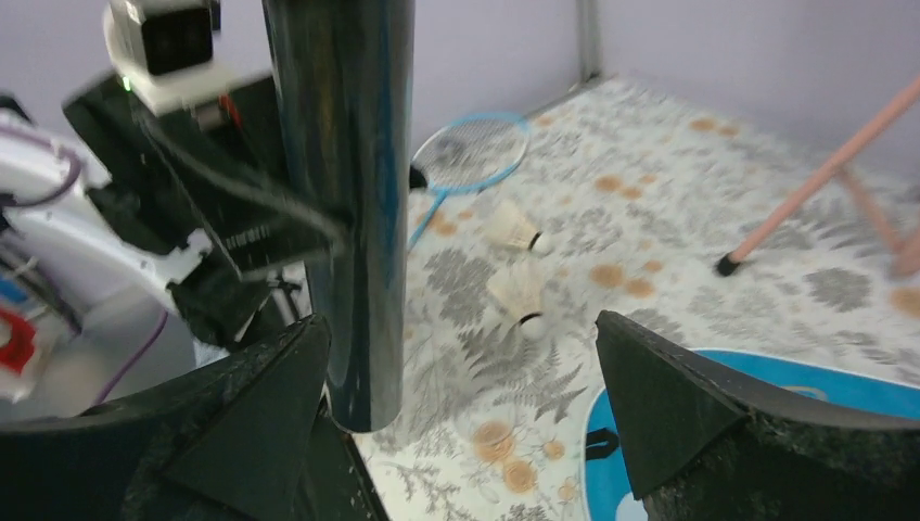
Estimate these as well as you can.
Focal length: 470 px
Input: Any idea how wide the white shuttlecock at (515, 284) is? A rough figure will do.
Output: 5 cm
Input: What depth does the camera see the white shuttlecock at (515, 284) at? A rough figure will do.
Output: 51 cm
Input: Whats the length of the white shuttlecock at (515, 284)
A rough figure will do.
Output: 7 cm
